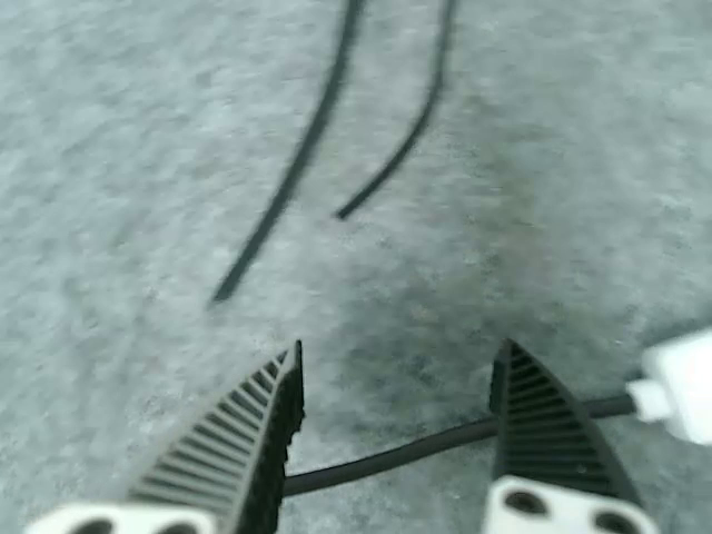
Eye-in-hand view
Q1. Depth estimate for the white outlet socket near column 681, row 379, please. In centimeters, please.
A1. 13.4 centimeters.

Q2. Need depth of the point at column 243, row 206 from the camera. In centimeters, please.
A2. 15.3 centimeters.

Q3. Please tell me the depth of the point at column 79, row 166 as seen from the camera. In centimeters, please.
A3. 15.4 centimeters.

Q4. how far the white outlet socket near column 681, row 379 from the point at column 300, row 119
In centimeters, please.
A4. 12.8 centimeters.

Q5. What is the depth value of the point at column 46, row 358? In centimeters, please.
A5. 15.4 centimeters.

